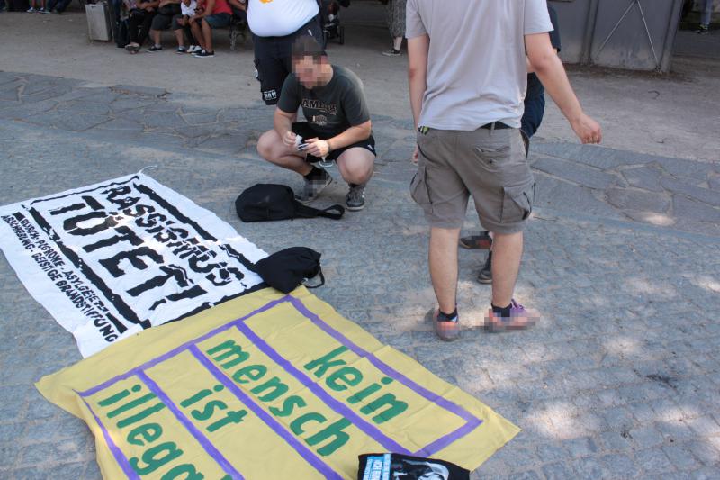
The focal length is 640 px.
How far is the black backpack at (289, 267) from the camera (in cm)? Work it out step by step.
Edges: (254, 268), (321, 256)
Actual size ≈ 35.6 cm
Size in pixels = √((321 - 254)² + (268 - 256)²) = 68 px
Distance = focal length × actual size / size in pixels = 640 × 35.6 / 68 = 335.1 cm
